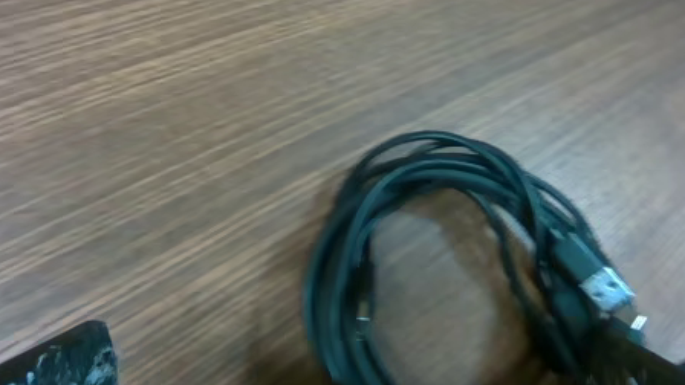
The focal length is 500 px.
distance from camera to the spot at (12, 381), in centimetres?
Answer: 7.1
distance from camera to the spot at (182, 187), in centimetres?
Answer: 16.7
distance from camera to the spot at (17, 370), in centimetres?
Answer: 7.3
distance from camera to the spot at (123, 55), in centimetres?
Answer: 17.8
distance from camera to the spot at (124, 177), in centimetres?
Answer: 16.2
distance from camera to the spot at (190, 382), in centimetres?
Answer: 14.5
